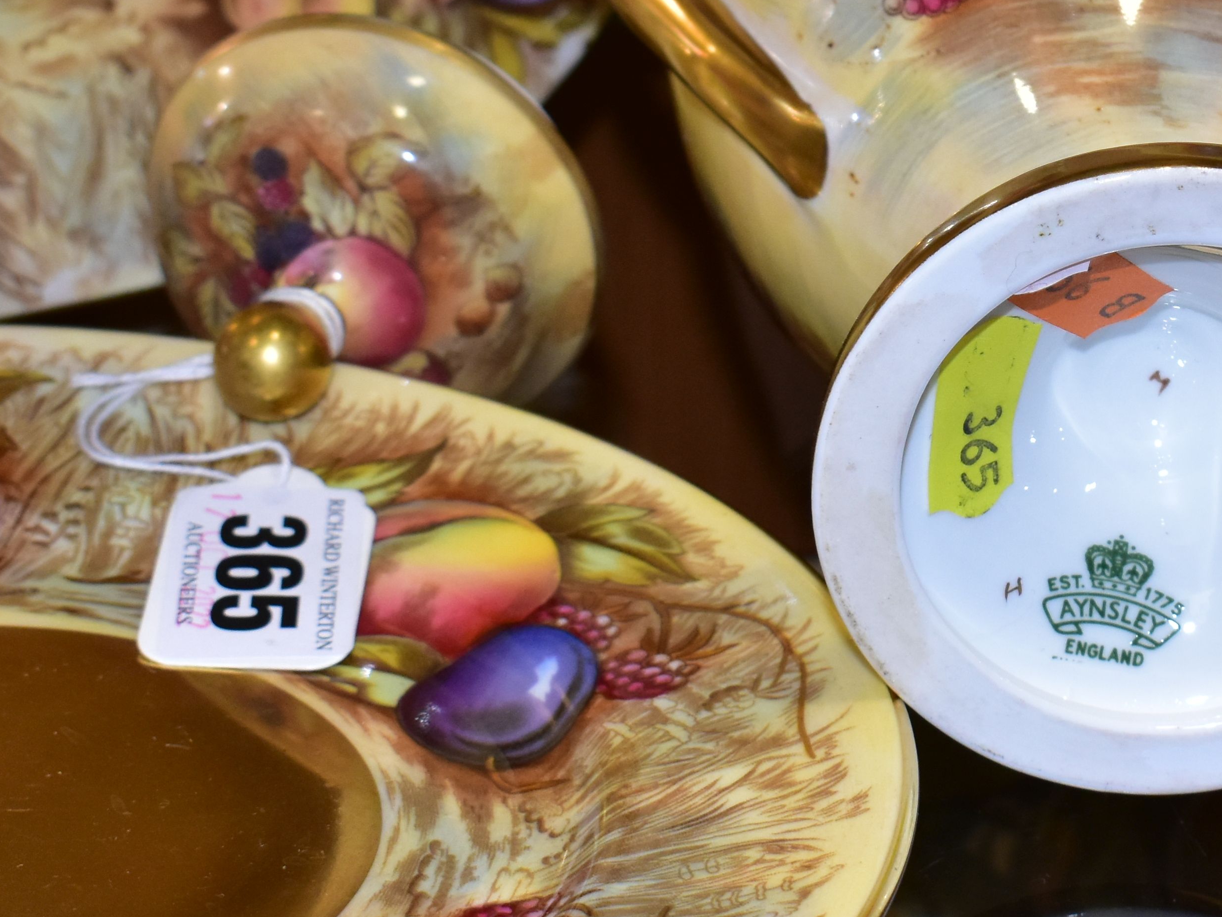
The white unglazed base is at a depth of 428 millimetres.
The auction tag at [256, 573] is at a depth of 442 millimetres.
The surface at [897, 61] is at a depth of 410 millimetres.
